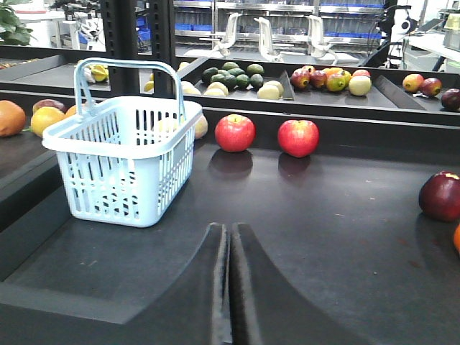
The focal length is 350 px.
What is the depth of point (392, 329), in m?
0.421
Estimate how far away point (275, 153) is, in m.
0.892
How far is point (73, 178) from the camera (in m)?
0.554
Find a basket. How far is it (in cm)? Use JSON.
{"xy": [123, 150], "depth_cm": 49.2}
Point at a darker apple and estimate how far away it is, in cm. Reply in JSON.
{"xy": [440, 193], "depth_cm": 60.4}
